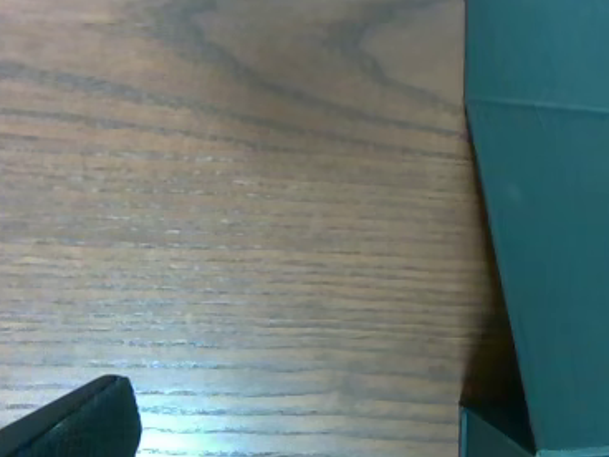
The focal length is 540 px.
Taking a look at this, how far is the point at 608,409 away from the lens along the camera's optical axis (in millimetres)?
205

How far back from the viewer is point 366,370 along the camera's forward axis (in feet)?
0.904

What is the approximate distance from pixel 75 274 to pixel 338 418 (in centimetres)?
14.4

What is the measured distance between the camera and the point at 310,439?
0.272 m

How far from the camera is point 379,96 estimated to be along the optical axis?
0.282 m

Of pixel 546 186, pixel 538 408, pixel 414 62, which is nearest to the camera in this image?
pixel 538 408

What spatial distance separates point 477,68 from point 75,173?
0.212 meters

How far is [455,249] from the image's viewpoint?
28.2cm

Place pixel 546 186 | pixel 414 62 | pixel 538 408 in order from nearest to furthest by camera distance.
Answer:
pixel 538 408, pixel 546 186, pixel 414 62

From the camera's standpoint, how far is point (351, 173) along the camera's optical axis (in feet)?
0.915

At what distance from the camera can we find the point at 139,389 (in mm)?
266

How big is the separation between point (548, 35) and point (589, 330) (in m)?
0.172

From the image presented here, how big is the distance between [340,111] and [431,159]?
5.5 cm

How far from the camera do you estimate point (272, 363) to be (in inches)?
10.69

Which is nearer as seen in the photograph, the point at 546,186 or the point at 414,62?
the point at 546,186

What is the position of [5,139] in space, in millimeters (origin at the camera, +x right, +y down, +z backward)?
(-135, -41, -265)

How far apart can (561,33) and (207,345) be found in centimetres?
25.9

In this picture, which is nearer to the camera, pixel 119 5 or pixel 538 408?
pixel 538 408

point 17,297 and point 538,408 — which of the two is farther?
point 17,297

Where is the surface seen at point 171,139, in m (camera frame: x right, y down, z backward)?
(-0.064, -0.043, -0.272)

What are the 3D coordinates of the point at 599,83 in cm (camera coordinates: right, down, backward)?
(17.2, -8.5, -29.1)

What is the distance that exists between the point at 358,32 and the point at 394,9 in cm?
2.5

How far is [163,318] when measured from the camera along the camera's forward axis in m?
0.268
